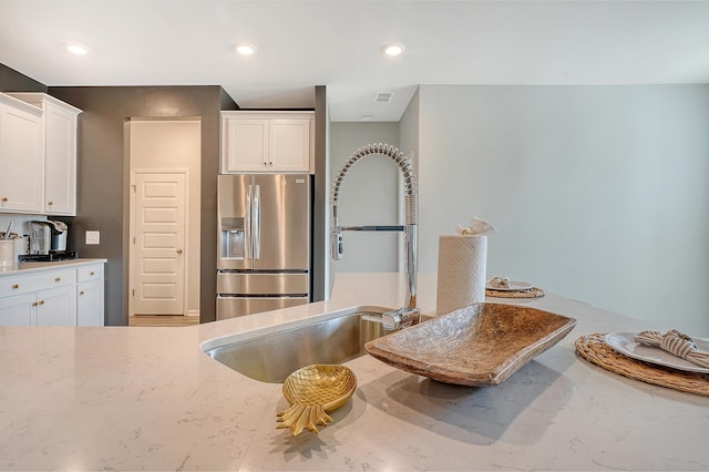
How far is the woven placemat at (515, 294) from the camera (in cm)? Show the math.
Endpoints: (485, 294), (544, 292)
Real span ≈ 26.6 cm
Span in the image = √((544 - 485)² + (294 - 292)²) = 59 px
Focal length ≈ 330 px
Depth = focal length × real span / span in the image = 330 × 26.6 / 59 = 148.8 cm
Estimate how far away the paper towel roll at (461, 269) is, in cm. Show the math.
Endpoints: (458, 234), (455, 310)
Real span ≈ 22.3 cm
Span in the image = √((458 - 455)² + (310 - 234)²) = 76 px
Depth = focal length × real span / span in the image = 330 × 22.3 / 76 = 96.8 cm
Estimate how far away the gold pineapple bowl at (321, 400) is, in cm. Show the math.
Endpoints: (282, 386), (357, 386)
Real span ≈ 12.3 cm
Span in the image = 357 - 282 = 75 px
Depth = focal length × real span / span in the image = 330 × 12.3 / 75 = 54.1 cm
